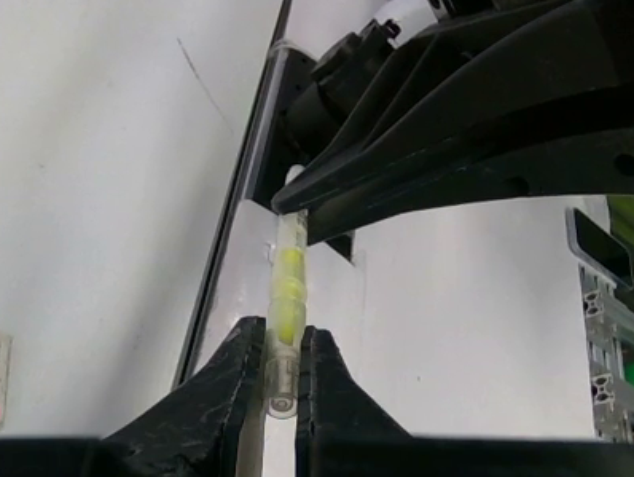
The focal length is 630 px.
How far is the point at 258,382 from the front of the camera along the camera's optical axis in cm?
11.4

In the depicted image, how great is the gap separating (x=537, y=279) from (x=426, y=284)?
0.21 metres

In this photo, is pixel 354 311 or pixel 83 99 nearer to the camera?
pixel 83 99

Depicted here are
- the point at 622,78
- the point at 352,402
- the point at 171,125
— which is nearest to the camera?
the point at 352,402

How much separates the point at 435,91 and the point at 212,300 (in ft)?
1.06

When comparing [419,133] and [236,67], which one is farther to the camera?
[236,67]

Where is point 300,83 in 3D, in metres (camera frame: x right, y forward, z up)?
(-0.016, 0.617, 0.150)

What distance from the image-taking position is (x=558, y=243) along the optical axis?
847 mm

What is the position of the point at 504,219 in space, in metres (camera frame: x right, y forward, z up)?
(0.233, 0.784, 0.023)

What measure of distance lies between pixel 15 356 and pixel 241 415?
1.091 feet

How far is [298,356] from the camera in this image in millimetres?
127

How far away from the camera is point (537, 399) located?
678 millimetres

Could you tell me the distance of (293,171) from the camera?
1.817 feet

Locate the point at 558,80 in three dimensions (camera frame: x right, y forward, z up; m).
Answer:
(0.059, 0.155, 0.038)

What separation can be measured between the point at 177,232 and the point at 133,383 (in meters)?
0.12

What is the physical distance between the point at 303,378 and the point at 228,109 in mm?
486

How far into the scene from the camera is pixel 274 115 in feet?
1.89

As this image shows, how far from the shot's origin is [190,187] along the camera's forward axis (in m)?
0.51

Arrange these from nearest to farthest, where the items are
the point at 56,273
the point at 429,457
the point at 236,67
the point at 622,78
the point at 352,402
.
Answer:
the point at 429,457 < the point at 352,402 < the point at 622,78 < the point at 56,273 < the point at 236,67

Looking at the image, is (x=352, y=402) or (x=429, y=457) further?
(x=352, y=402)

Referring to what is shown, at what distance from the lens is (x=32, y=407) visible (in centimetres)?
36.5

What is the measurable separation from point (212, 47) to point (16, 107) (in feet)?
0.67

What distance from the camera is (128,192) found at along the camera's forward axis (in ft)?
1.53
